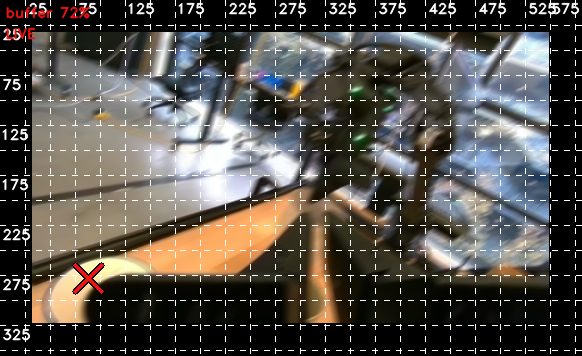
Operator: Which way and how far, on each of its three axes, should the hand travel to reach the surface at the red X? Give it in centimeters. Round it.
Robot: left: 21 cm, down: 12 cm, forward: 10 cm
